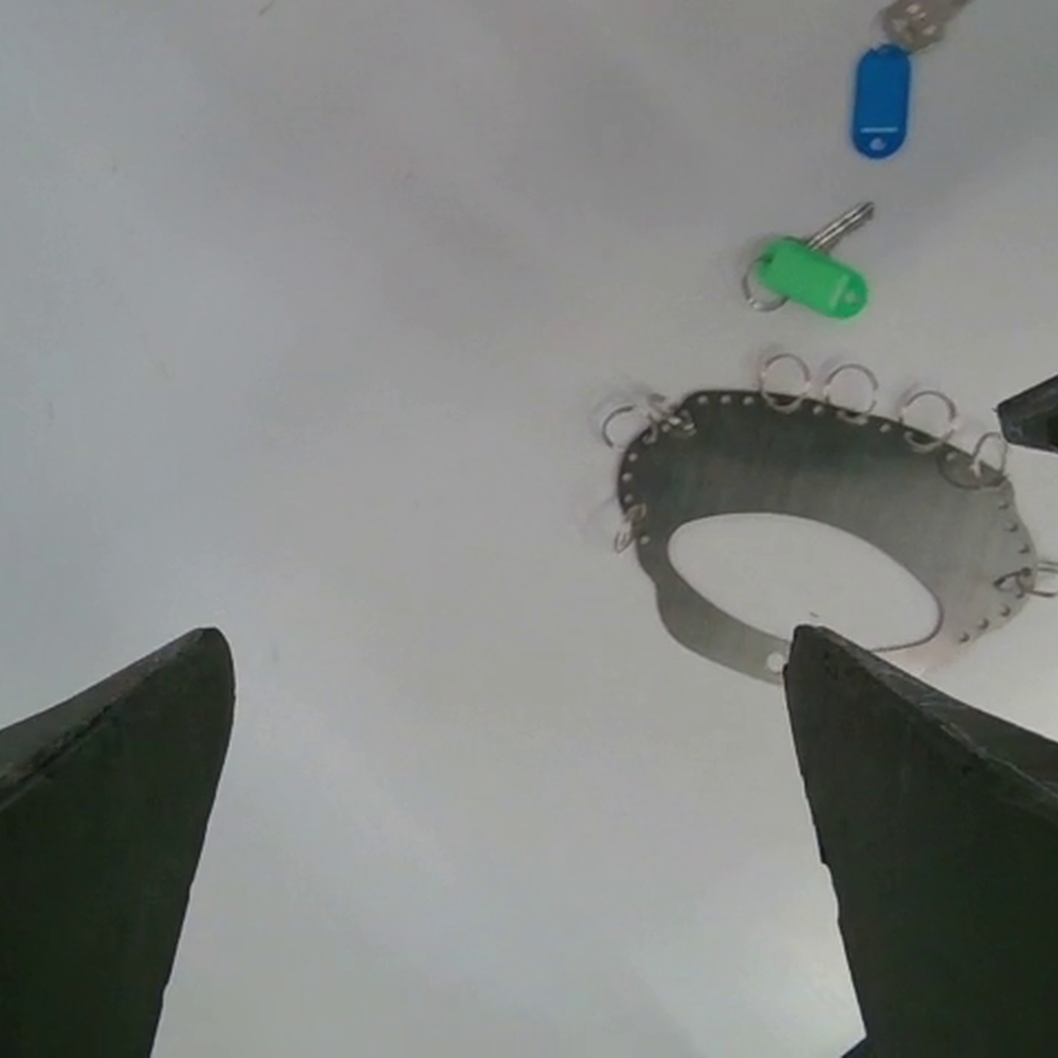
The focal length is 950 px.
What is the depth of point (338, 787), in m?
0.427
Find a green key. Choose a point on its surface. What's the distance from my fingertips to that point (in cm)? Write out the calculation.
Where the fingertips would meet: at (508, 646), depth ≈ 14.9 cm
Green key: at (796, 270), depth ≈ 39.8 cm
Forward = object depth - fingertip depth = 39.8 - 14.9 = 24.9 cm
Right of the fingertips ≈ 11.9 cm
Down from the fingertips ≈ -12.8 cm
Total distance = sqrt(forward^2 + right^2 + down^2) = sqrt(24.9^2 + 11.9^2 + (-12.8)^2) = 30.4 cm
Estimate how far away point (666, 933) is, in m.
0.399
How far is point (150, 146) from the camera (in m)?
0.461
